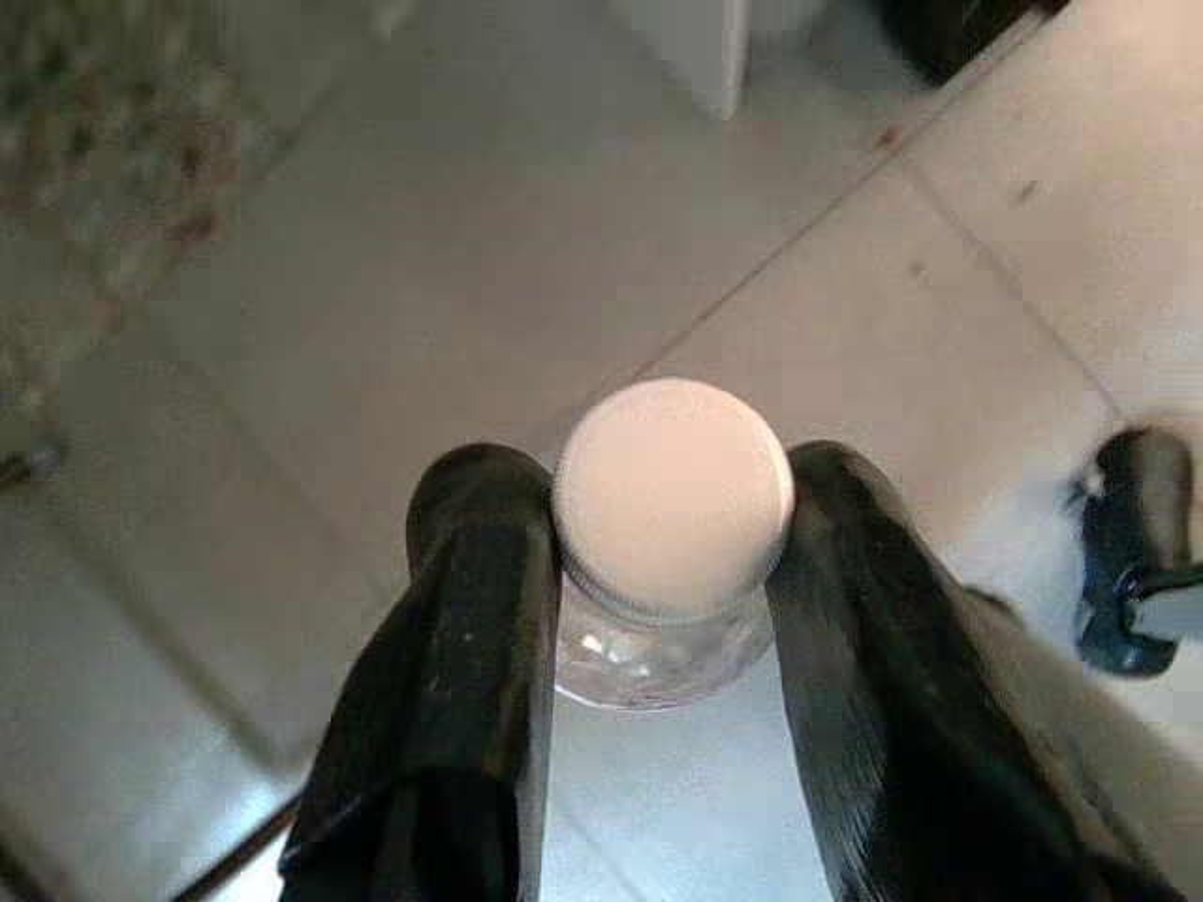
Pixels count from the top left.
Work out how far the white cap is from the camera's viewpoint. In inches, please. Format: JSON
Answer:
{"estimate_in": 3.5}
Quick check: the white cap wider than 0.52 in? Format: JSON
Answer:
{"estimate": true}
